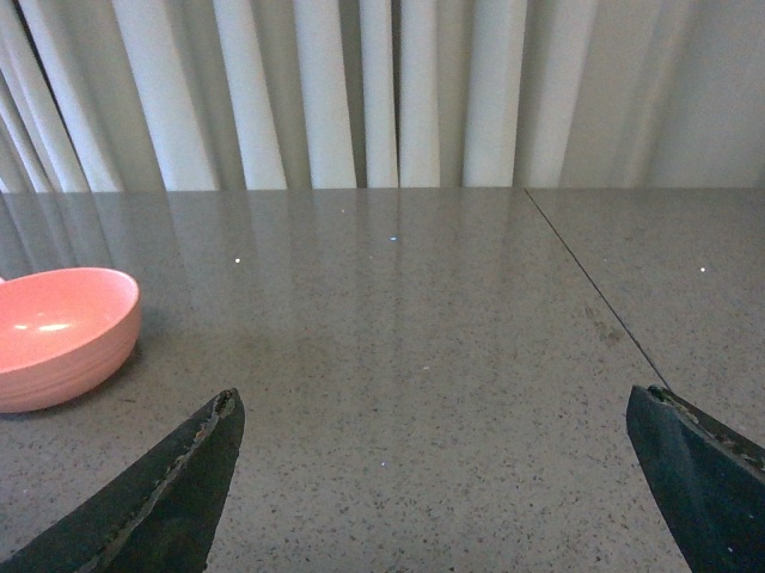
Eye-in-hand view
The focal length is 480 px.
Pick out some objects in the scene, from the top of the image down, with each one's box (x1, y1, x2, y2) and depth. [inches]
1. white curtain: [0, 0, 765, 192]; 26.3 in
2. pink plastic bowl: [0, 267, 140, 413]; 14.7 in

